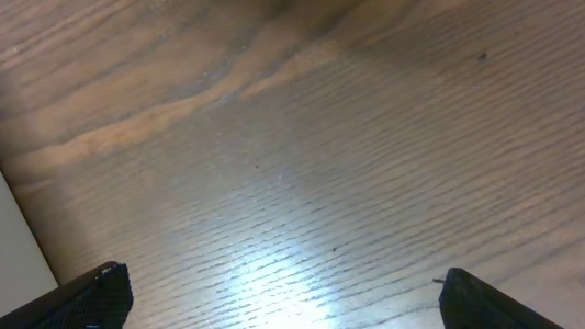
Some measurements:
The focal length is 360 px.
Input: When you look at this photo, can you tell me which of the two, point [548, 147] or point [53, 304], is positioned farther away from the camera that took it?
Output: Point [548, 147].
Input: Need to know the nearer one: point [313, 24] or point [233, 326].
Output: Point [313, 24].
Input: What is the direct line distance between point [429, 178] and point [53, 304] (mm)? A rough figure will do. Write numbers in words.
Output: One hundred ninety-two millimetres.
Input: Tell me if point [429, 178] is nearer to the camera than 300 millimetres. Yes or no?
Output: Yes.
Input: Camera distance of point [333, 4] (mm)? A rough figure will do. Write numbers in words.
Output: Two hundred millimetres.
Input: quick q: point [311, 152] under 500 millimetres from the cam? Yes or no?
Output: Yes.
Input: Length of the straight line joining point [313, 24] and point [311, 152] (mm)? A rough figure will do. Write numbers in words.
Output: Seventy-four millimetres.
Input: Let me check the distance from point [233, 326] to point [548, 147]. Measure in mm. A rough figure will do. Write numbers in words.
Output: Two hundred twenty millimetres.
